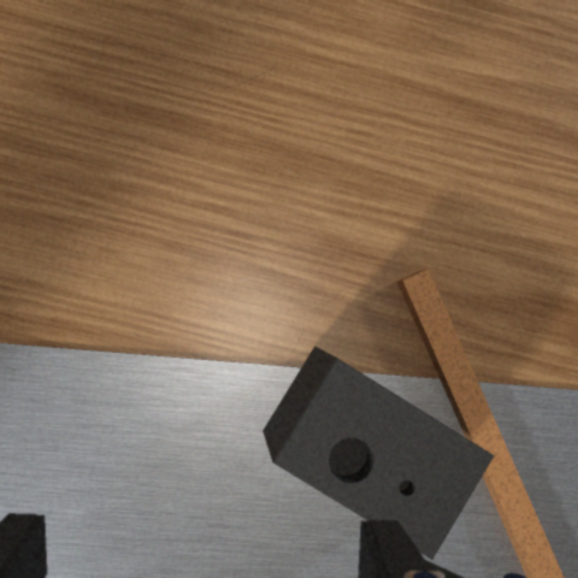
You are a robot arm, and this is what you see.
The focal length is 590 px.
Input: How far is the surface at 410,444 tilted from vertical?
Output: 90°.
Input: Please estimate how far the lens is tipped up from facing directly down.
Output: 7°.
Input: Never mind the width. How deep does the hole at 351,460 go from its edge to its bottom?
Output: 1 cm.
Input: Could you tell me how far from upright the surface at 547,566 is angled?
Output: 90°.
